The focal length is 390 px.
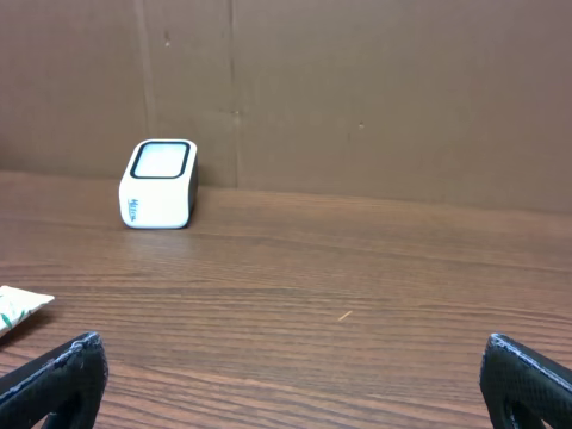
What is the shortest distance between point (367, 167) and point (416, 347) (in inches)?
13.20

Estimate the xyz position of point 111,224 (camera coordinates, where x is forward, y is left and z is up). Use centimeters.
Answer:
(53.6, 24.1, -1.4)

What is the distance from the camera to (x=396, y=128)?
580 millimetres

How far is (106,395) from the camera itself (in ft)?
0.96

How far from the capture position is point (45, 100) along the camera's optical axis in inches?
25.82

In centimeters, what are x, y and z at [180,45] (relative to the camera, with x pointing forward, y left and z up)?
(57.9, 15.8, 25.3)

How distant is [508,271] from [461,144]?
213mm

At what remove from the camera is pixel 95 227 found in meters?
0.53

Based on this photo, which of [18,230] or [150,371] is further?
[18,230]

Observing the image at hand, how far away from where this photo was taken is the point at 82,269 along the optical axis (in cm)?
43.8

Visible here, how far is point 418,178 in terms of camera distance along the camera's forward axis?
0.61 meters

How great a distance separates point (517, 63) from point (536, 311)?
338 mm

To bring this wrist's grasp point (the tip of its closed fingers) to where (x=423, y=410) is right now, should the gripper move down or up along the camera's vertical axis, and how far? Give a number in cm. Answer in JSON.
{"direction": "down", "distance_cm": 11.1}

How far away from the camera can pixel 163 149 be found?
0.56 metres

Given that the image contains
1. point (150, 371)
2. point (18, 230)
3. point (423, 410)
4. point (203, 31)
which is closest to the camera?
point (423, 410)

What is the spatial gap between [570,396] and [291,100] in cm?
56.3

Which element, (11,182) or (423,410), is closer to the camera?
(423,410)

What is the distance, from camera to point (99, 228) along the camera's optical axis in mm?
525

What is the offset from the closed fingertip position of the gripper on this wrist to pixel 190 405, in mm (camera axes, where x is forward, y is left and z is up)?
(190, 72, -107)

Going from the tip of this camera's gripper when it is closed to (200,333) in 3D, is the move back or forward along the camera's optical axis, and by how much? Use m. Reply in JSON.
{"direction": "forward", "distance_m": 0.257}

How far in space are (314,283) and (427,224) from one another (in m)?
0.22

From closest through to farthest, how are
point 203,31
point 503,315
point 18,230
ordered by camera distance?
point 503,315, point 18,230, point 203,31

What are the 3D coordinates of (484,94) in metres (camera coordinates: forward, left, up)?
(0.541, -0.282, 0.170)

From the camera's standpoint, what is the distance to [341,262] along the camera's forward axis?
459mm

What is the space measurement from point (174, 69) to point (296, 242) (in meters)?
0.33

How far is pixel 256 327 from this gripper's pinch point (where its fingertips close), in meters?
0.28

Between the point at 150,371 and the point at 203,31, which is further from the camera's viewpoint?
the point at 203,31
